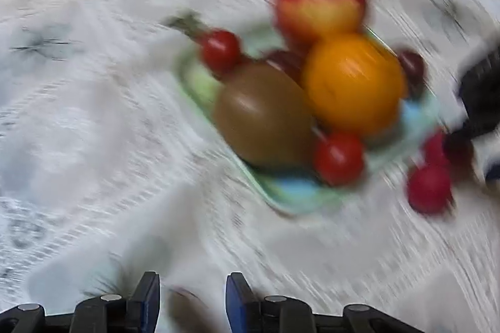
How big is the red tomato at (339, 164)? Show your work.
Physical span ~ 3.0 cm
Opposite edges: (338, 132), (340, 185)
Span in pixels = sqrt((340 - 338)**2 + (185 - 132)**2) = 53 px
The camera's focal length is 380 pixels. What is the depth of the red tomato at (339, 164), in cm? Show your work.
Distance = focal length * physical span / span in pixels = 380 * 3.0 / 53 = 21.5 cm
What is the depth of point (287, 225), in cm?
20.6
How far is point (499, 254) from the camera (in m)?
0.195
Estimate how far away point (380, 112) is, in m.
0.201
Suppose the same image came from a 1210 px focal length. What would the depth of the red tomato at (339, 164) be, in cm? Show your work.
Distance = focal length * physical span / span in pixels = 1210 * 3.0 / 53 = 68.5 cm
